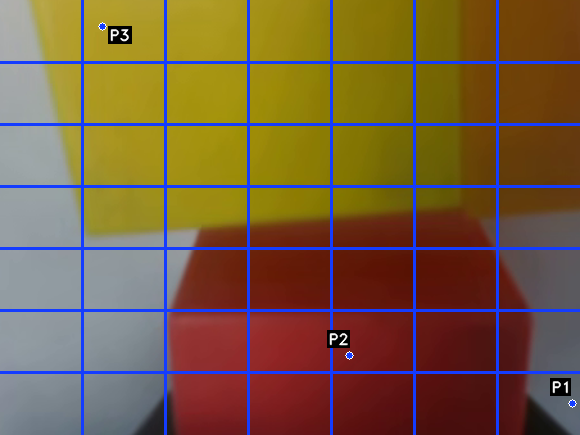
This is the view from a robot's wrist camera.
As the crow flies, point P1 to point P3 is 107 mm.
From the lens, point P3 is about 71 mm away.
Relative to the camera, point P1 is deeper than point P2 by 39 mm.
